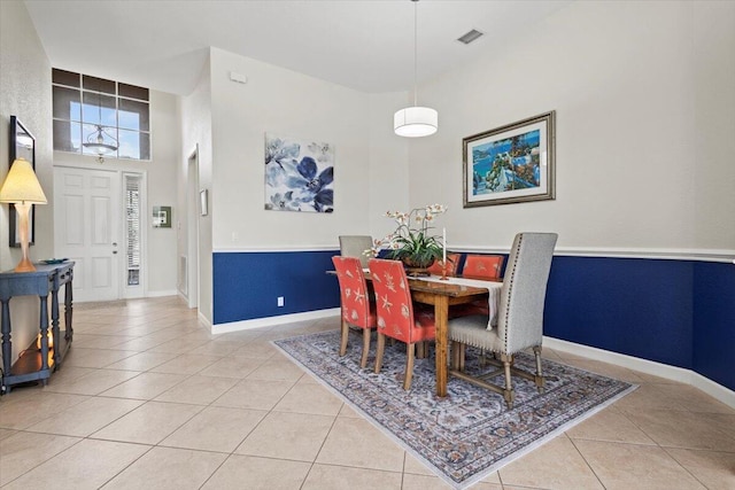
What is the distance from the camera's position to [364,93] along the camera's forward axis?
4953 millimetres

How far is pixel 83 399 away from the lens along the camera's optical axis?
2191 millimetres

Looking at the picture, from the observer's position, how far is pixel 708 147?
2.29 meters

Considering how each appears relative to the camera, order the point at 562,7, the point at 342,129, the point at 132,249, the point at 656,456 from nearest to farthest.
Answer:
the point at 656,456, the point at 562,7, the point at 342,129, the point at 132,249

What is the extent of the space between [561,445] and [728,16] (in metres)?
2.84

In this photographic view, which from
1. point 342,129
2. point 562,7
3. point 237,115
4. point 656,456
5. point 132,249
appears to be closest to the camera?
point 656,456

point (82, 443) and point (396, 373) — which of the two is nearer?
point (82, 443)

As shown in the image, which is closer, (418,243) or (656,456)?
(656,456)

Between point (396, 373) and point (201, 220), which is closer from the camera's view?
point (396, 373)

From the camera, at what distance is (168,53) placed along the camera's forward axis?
12.6 feet

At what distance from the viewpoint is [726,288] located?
6.98 ft

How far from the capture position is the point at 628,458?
1.60m

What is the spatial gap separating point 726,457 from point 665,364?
1.07 meters

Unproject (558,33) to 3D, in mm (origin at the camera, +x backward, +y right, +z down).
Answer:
(-3176, 1784, -1971)

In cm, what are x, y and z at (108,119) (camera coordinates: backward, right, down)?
(-562, -427, -207)

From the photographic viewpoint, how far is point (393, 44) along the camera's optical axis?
3676mm

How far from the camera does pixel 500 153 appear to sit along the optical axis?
3.68 meters

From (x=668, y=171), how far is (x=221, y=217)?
4.10m

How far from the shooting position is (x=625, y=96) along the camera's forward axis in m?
2.74

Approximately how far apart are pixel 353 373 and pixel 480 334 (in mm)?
1037

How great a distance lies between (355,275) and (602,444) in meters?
1.78

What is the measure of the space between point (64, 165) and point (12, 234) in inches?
135

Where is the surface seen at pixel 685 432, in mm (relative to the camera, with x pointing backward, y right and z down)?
(-1812, 1690, 996)
